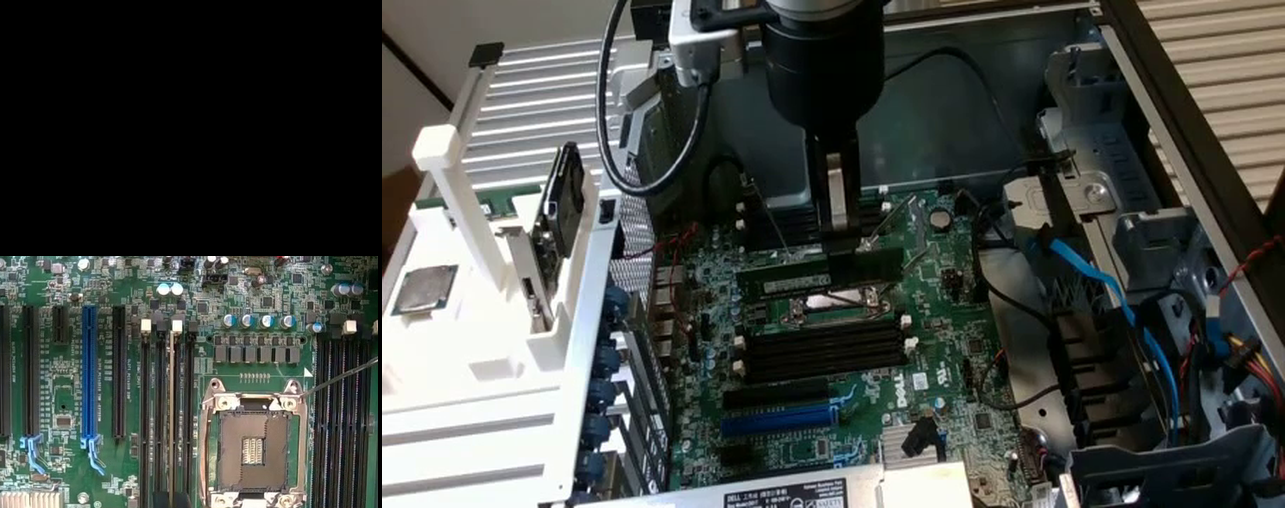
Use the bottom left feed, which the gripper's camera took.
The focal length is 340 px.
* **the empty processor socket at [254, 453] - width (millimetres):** 49
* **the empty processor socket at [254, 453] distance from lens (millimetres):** 244
